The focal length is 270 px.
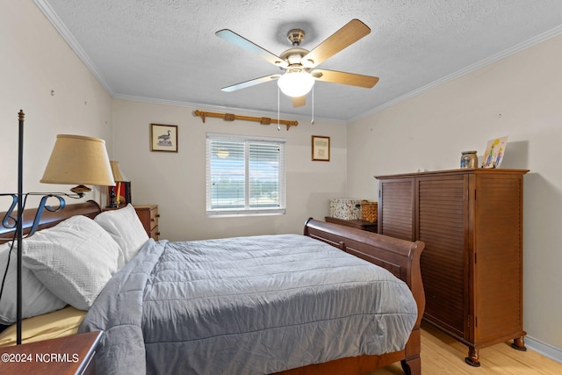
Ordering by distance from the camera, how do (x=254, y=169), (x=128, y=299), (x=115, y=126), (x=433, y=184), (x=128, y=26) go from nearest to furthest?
(x=128, y=299)
(x=128, y=26)
(x=433, y=184)
(x=115, y=126)
(x=254, y=169)

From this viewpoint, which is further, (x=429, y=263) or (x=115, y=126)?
(x=115, y=126)

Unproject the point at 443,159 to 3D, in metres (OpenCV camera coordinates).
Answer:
(1.77, -0.31, 2.92)

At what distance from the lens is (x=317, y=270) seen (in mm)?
1736

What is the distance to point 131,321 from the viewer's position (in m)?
1.16

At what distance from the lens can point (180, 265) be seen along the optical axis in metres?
1.83

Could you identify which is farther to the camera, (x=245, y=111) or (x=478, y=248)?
(x=245, y=111)

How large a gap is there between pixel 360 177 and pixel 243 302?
131 inches

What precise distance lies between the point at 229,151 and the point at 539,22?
338 centimetres

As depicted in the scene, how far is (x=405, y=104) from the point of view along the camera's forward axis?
342 cm

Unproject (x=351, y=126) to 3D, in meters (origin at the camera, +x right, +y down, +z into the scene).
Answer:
(1.19, -1.02, 4.52)

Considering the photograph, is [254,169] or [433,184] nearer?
[433,184]

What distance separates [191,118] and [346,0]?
2622mm

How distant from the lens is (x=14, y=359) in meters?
0.77

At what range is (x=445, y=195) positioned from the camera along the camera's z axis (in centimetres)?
225

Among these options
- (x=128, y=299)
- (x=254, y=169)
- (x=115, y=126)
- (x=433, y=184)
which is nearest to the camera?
(x=128, y=299)

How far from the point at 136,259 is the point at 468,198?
8.02ft

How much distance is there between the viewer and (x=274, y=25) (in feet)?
6.37

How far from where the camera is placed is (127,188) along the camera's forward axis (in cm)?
303

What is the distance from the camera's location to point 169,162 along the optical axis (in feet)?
12.0

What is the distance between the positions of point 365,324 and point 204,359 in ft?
2.98

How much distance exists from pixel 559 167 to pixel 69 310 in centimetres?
322

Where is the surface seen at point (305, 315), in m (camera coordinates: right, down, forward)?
(0.13, 0.70, 1.46)
